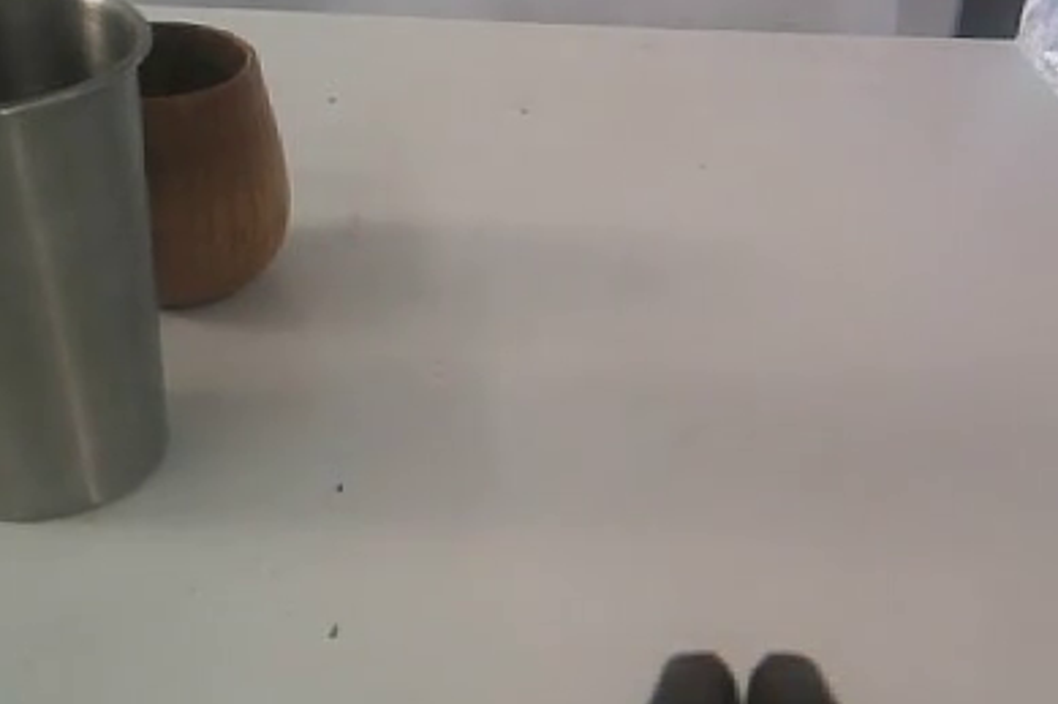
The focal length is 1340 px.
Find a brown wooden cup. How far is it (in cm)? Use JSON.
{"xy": [210, 159], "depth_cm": 45.1}
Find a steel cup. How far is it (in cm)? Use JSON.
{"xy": [4, 245], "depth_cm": 33.2}
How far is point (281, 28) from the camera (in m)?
0.730
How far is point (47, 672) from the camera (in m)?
0.344
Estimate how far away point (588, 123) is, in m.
0.671
